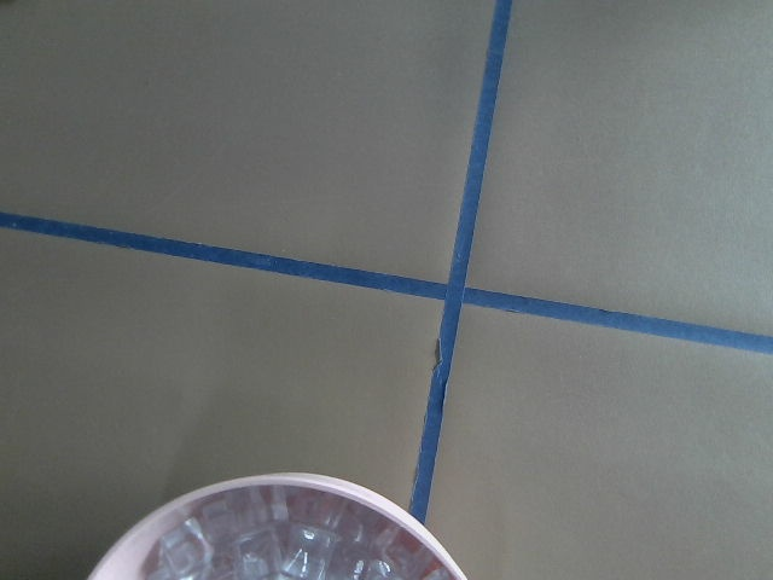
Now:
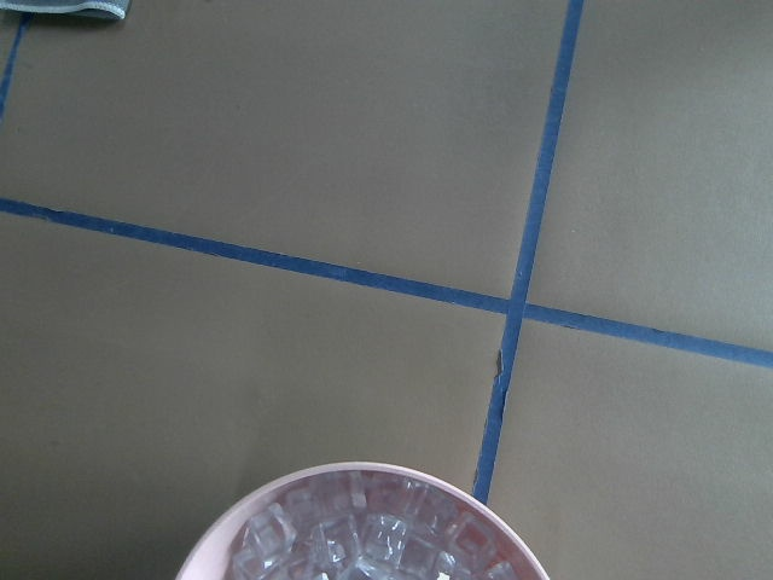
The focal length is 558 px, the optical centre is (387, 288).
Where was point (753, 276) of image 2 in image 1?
[706, 248]
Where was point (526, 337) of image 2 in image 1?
[465, 324]
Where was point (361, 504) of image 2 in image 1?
[283, 516]
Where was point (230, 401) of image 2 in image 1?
[151, 405]
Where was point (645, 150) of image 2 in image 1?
[589, 115]
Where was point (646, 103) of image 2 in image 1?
[590, 63]
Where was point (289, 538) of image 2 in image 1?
[208, 554]
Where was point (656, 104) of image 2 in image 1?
[600, 64]
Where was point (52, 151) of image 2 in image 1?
out of view
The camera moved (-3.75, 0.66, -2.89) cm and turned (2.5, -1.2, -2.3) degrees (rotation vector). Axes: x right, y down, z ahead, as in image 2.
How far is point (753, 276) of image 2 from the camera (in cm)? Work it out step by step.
In image 1: (706, 248)
Lens distortion: small
Corrected for the turn = (706, 248) rotated by (-2.5, 1.2, 2.3) degrees = (722, 285)
Parallax in x = 722 − 753 = -31 px
Pixels from centre = 722 − 387 = 335 px
Depth = (focal length × move right − pixels from centre × move ahead) ÷ parallax = (558 × (-3.75) − 335 × (-2.89)) ÷ (-31) = (-2092.5 − (-968.15)) ÷ (-31) = -1124.35 ÷ (-31) = 36.3 cm
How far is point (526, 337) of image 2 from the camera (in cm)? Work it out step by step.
In image 1: (465, 324)
Lens distortion: small
Corrected for the turn = (465, 324) rotated by (-2.5, 1.2, 2.3) degrees = (475, 352)
Parallax in x = 475 − 526 = -51 px
Pixels from centre = 475 − 387 = 88 px
Depth = (focal length × move right − pixels from centre × move ahead) ÷ parallax = (558 × (-3.75) − 88 × (-2.89)) ÷ (-51) = (-2092.5 − (-254.32)) ÷ (-51) = -1838.18 ÷ (-51) = 36.0 cm
